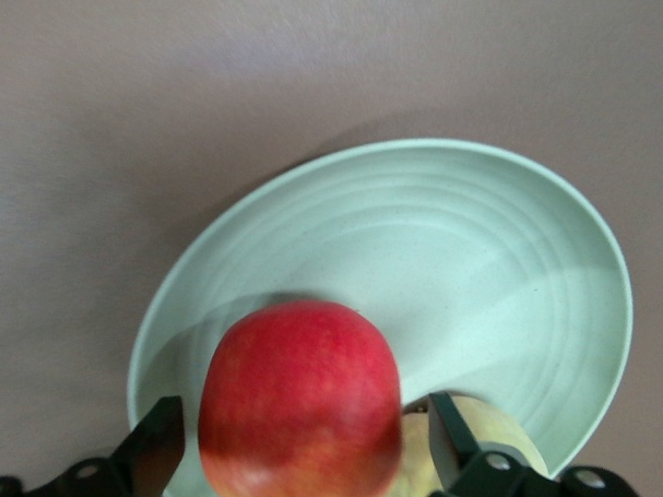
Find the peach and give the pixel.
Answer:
[481, 439]

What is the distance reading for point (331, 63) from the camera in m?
0.151

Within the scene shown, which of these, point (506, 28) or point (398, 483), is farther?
point (398, 483)

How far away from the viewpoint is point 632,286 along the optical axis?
214 mm

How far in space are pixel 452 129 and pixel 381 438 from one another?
0.117 m

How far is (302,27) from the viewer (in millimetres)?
145

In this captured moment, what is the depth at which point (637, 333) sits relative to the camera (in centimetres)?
22.7

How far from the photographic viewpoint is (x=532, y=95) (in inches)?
6.60

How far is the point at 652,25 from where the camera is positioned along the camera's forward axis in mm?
165

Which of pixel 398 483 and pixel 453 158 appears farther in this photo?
pixel 398 483

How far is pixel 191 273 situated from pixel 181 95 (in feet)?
0.206

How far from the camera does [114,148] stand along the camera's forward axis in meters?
0.150

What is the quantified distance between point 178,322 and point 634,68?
210 millimetres

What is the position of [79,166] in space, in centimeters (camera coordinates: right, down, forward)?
(-9.0, -2.9, 15.1)

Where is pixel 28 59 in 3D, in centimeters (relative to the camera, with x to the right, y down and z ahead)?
(-9.8, -6.1, 13.6)

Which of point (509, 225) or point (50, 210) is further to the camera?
point (509, 225)

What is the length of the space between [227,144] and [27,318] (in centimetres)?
10.8

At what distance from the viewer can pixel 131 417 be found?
165mm

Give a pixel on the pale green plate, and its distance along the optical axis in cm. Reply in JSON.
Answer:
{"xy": [508, 260], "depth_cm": 18.7}

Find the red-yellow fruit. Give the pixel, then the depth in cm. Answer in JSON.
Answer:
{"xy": [299, 405], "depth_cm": 11.7}
